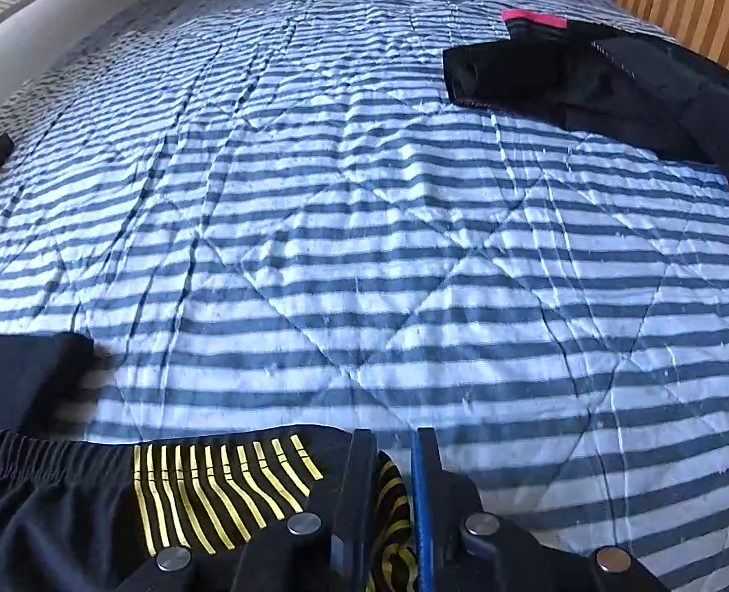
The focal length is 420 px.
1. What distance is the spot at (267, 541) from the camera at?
Roughly 6.8cm.
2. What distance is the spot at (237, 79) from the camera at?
Roughly 41.2cm.
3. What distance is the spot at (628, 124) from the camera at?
Roughly 29.2cm.
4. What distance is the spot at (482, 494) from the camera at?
Roughly 16.6cm.
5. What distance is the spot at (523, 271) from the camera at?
Roughly 23.3cm.
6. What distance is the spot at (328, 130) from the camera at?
Roughly 33.0cm.
